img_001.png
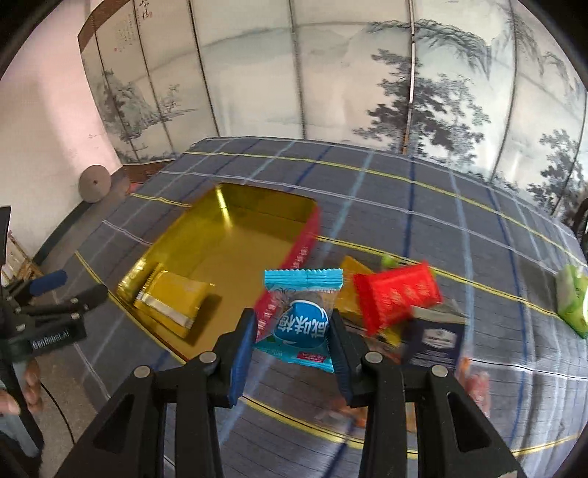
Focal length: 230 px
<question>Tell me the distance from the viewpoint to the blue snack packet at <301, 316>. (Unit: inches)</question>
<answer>4.0</answer>
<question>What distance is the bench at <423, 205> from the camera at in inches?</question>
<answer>13.2</answer>
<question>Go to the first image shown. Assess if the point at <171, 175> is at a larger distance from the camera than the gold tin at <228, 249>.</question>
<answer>Yes.</answer>
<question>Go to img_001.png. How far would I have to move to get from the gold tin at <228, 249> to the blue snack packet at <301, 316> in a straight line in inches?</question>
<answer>9.0</answer>
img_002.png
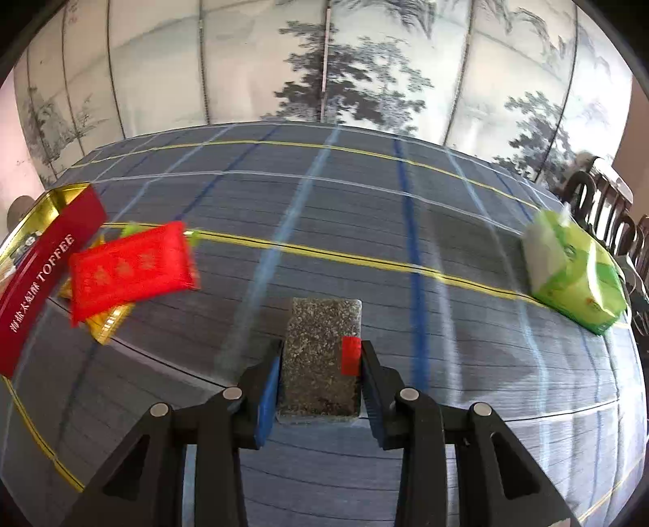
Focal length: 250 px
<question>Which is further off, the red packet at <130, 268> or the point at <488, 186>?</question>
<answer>point at <488, 186></answer>
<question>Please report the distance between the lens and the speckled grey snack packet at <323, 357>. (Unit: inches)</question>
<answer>3.9</answer>
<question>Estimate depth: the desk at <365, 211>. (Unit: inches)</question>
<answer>8.6</answer>
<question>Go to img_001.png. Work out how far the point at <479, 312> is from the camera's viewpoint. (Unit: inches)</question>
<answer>7.8</answer>
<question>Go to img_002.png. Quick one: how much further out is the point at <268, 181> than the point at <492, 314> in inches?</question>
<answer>3.7</answer>
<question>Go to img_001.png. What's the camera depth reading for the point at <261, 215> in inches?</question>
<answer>13.6</answer>
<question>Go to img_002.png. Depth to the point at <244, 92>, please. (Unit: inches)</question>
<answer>28.4</answer>
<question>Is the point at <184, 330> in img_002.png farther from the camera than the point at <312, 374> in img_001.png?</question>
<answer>No.</answer>
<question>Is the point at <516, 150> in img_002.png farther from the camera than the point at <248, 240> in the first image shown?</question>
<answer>Yes.</answer>
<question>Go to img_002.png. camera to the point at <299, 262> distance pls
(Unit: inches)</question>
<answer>6.9</answer>
